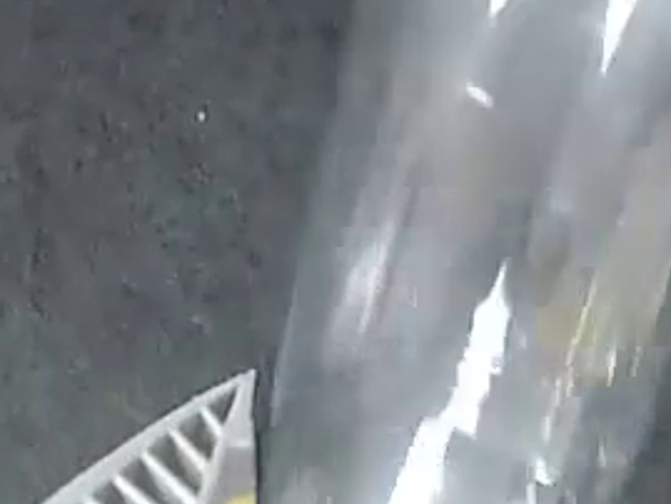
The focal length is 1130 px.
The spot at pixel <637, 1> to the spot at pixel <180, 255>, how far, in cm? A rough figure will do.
Around 8 centimeters, point to point.
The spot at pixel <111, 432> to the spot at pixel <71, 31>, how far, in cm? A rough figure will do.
Around 7 centimeters, point to point.
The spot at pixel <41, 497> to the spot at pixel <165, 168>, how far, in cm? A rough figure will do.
Around 7 centimeters, point to point.
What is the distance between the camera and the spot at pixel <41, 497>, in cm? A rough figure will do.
Around 20 centimeters.
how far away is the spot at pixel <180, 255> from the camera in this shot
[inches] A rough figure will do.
Somewhere near 7 inches.
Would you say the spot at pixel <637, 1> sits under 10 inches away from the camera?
yes
